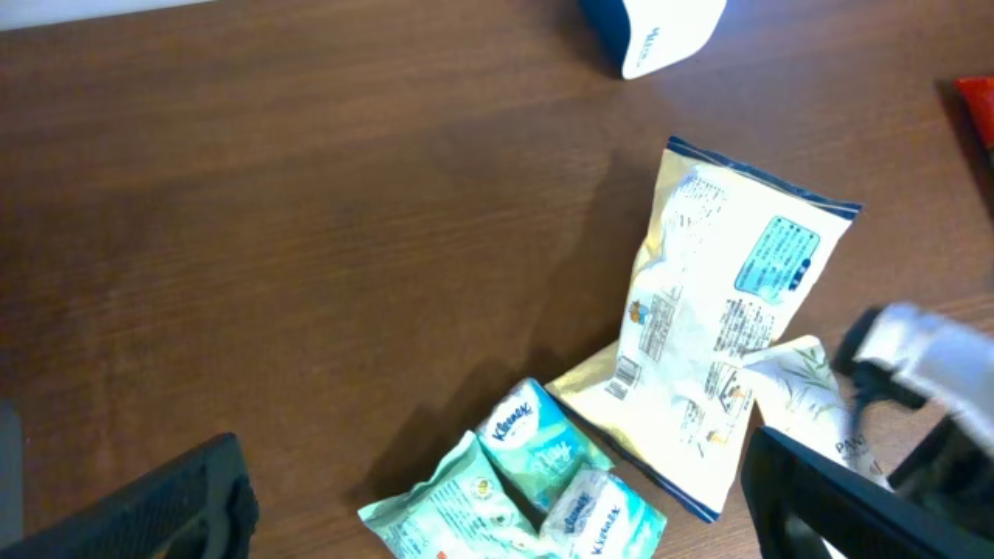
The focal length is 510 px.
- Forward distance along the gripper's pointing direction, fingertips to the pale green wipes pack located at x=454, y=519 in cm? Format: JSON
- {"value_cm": 12.8}
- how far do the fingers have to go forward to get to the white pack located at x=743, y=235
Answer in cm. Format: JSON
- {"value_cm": 24.5}
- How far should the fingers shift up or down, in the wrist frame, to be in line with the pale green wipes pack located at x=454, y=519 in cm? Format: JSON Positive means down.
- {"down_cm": 17.7}
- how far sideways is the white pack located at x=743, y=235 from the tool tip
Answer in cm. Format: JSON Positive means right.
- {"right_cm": 16.3}
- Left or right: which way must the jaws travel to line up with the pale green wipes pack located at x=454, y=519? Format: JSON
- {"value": "left"}
